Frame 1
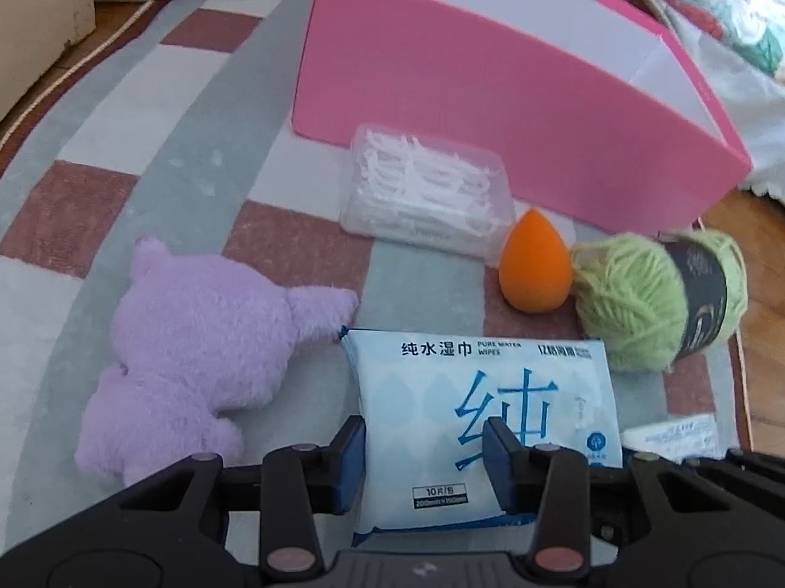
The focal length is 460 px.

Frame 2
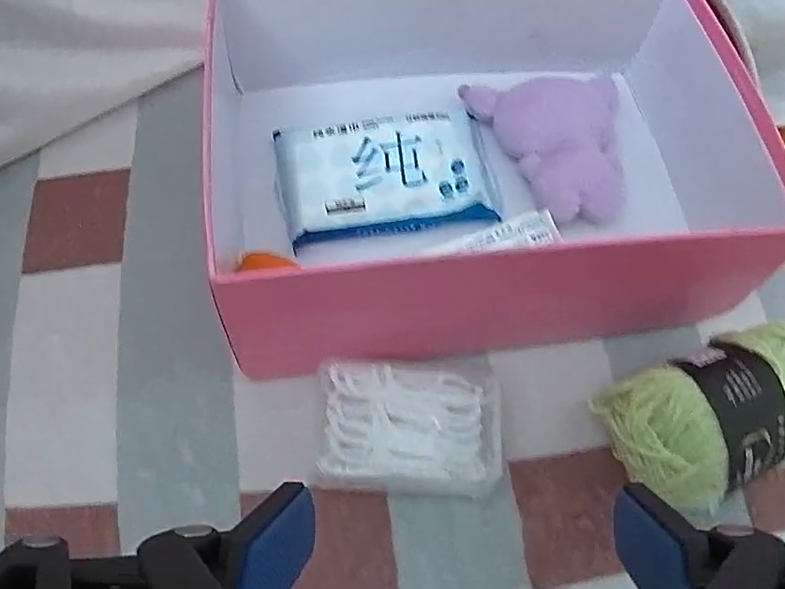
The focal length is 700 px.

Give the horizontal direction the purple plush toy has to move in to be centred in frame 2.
left
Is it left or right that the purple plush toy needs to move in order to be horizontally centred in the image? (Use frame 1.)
right
